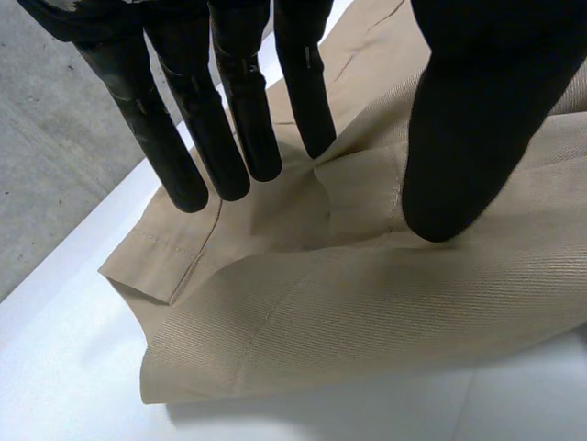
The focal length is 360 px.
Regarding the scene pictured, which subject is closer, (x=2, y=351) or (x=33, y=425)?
(x=33, y=425)

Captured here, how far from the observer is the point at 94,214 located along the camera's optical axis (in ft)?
1.621

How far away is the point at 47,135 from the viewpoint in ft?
1.576

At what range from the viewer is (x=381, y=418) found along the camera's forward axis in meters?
0.112

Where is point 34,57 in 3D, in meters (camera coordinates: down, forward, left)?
(-0.217, 0.466, 0.340)

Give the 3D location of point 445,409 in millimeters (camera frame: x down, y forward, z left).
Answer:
(55, 106, -45)

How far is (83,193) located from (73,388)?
1.225ft

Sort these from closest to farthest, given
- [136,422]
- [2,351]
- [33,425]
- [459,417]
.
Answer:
1. [459,417]
2. [136,422]
3. [33,425]
4. [2,351]

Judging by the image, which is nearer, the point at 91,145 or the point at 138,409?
the point at 138,409

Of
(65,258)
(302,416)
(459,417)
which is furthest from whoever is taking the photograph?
(65,258)

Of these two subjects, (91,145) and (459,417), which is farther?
(91,145)

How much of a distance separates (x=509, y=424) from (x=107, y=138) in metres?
0.579

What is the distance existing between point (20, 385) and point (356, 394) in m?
0.262

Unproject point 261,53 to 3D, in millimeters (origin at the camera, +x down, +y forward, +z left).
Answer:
(-291, 615, 56)

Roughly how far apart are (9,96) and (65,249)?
0.205 m

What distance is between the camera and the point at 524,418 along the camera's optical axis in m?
0.094

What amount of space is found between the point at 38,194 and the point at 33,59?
0.576ft

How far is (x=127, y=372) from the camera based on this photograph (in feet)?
0.641

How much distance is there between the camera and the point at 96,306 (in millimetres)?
275

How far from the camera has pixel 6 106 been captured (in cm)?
45.0

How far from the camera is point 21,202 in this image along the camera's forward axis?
466 mm

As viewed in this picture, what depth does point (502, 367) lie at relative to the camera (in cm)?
10.6
